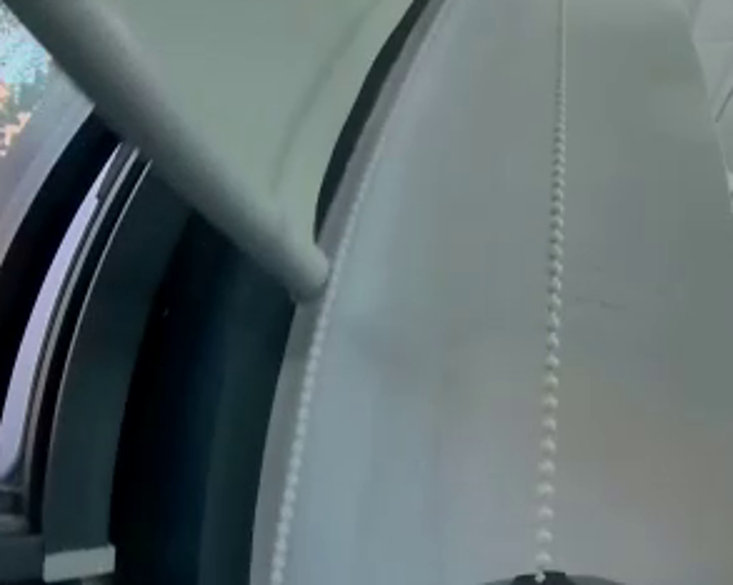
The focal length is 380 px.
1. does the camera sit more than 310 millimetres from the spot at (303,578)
Nope.
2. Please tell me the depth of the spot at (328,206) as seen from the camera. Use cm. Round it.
Approx. 23 centimetres.
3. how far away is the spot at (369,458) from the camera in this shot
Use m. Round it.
Approx. 0.16 metres.
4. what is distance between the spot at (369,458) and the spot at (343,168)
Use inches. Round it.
Approx. 6 inches.
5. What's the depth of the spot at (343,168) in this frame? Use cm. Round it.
Approx. 24 centimetres.
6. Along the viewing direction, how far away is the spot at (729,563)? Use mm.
Approx. 76 millimetres.
